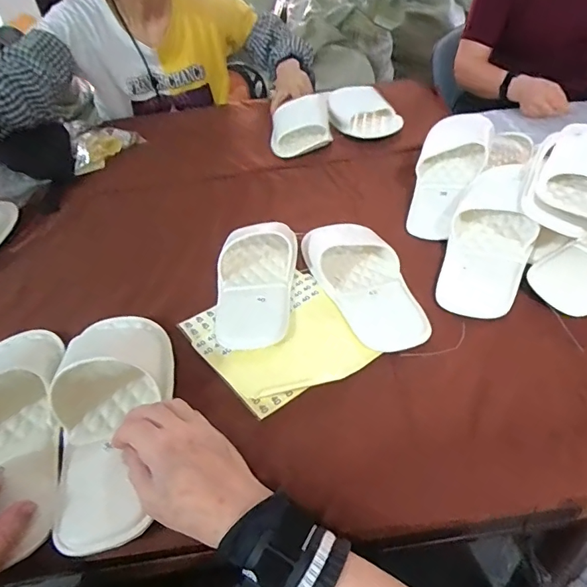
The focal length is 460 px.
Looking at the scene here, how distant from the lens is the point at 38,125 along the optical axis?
845 mm

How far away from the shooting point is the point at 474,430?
390 millimetres

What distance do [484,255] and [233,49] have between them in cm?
86.0

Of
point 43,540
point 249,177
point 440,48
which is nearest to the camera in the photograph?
point 43,540

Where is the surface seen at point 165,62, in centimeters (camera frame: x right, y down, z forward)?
(-28.1, -51.0, 105.6)

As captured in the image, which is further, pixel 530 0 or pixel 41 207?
pixel 530 0

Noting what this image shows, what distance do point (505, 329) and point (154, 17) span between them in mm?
947

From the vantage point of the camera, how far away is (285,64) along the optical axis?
3.316ft

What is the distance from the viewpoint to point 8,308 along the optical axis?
619 millimetres

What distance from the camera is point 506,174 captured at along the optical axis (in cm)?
60.1

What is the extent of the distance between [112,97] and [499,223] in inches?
33.48

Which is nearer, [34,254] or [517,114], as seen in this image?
[34,254]

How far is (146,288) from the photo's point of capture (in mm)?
585

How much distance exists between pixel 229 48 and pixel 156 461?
1032 mm

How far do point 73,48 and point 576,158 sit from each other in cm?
90.0

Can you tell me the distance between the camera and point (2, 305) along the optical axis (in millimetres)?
623

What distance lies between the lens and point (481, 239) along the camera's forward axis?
21.76 inches

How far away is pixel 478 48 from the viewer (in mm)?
1289

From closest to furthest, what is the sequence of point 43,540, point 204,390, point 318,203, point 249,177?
point 43,540
point 204,390
point 318,203
point 249,177

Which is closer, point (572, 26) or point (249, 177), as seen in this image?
point (249, 177)

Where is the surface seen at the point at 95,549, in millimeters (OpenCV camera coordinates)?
(-145, 188, 337)

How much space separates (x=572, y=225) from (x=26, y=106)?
2.802ft

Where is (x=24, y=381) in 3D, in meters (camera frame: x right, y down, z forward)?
(-0.275, 0.090, 0.481)
